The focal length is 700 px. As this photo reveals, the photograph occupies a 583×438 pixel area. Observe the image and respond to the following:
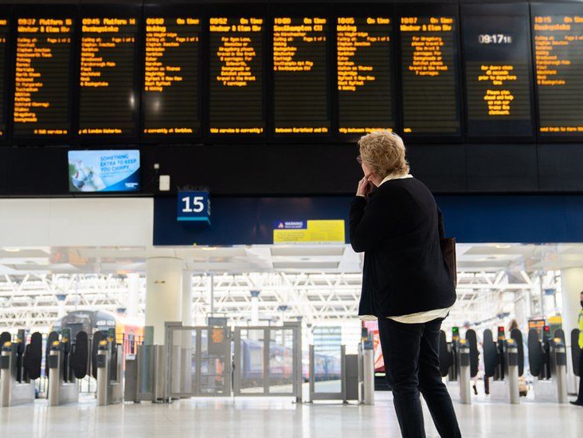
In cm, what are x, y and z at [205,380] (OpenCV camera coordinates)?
(-133, 251, 1096)

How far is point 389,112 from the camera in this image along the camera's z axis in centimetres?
877

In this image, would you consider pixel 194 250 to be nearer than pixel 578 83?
No

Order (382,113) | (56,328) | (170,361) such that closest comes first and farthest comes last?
(382,113) → (170,361) → (56,328)

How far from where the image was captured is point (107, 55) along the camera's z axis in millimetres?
8925

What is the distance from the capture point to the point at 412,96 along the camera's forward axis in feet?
28.9

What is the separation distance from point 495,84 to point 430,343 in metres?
6.67

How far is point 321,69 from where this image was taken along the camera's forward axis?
28.9ft

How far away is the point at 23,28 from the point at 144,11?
1.56 meters

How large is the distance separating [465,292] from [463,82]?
26.9 m

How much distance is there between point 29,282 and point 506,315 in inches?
904

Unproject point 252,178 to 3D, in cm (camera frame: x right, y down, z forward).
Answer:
(-49, -51, 887)

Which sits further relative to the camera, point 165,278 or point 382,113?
point 165,278

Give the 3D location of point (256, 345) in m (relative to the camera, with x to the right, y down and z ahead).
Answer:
(-0.55, 1.98, 10.99)

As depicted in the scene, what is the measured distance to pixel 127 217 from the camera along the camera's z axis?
9.03 metres

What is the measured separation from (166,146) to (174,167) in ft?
0.95

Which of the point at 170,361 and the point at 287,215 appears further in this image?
the point at 170,361

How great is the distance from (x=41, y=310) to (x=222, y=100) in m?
38.3

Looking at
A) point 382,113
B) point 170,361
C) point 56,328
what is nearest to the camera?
point 382,113

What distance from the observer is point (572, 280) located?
13413mm

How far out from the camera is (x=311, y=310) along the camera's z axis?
131 ft

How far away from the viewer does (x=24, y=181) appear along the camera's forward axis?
8859 mm

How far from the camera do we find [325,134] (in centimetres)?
876
